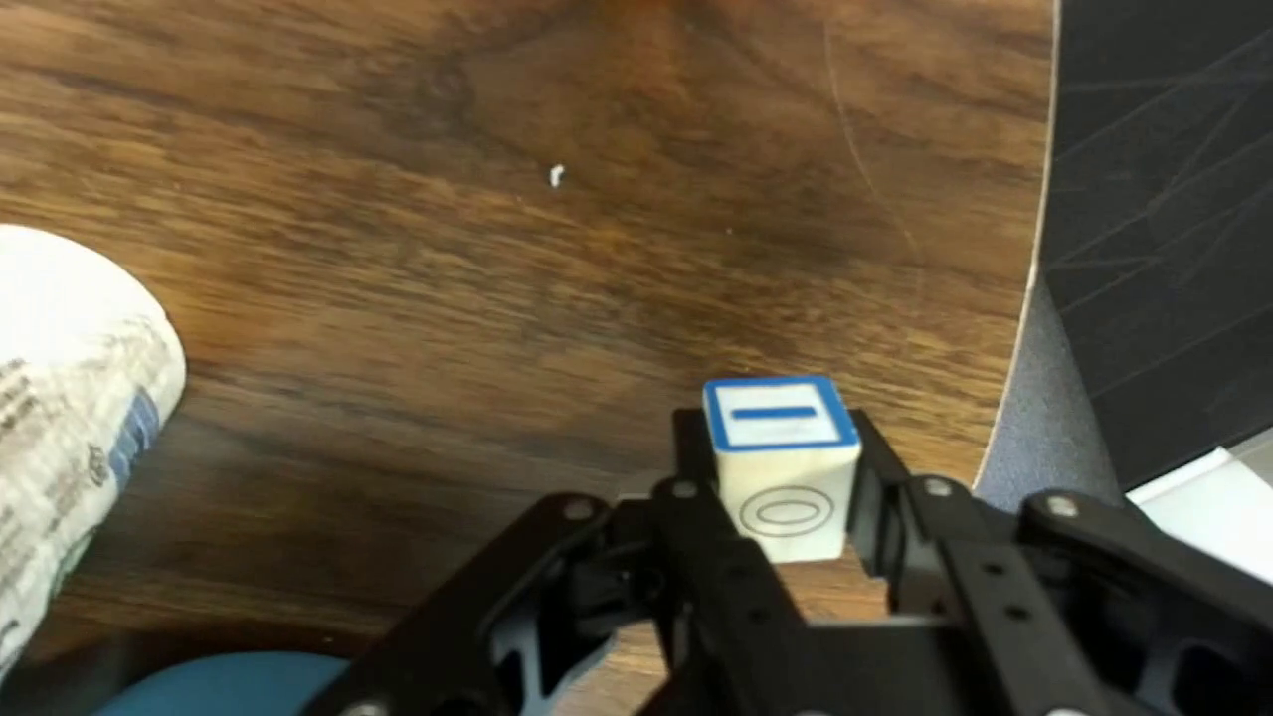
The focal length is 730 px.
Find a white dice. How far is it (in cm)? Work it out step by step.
Pixel: (786, 507)
Endpoints: (779, 378), (791, 561)
Size in pixels = √((791 − 779)² + (561 − 378)²) = 183 px
Physical size ≈ 3.9 cm
Depth = focal length × physical size / size in pixels = 730 × 3.9 / 183 = 15.6 cm
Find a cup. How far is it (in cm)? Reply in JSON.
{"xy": [76, 428], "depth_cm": 13.5}
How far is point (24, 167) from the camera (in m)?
0.15
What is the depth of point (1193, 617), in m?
0.10
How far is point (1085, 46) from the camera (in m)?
1.14
